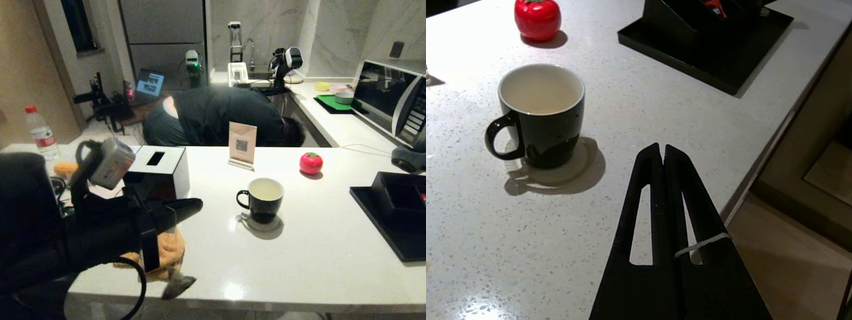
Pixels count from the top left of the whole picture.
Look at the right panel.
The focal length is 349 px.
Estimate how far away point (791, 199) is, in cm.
137.8
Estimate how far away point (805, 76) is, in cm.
63.6
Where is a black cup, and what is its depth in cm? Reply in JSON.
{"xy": [540, 119], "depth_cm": 34.8}
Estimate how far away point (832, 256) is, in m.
1.33
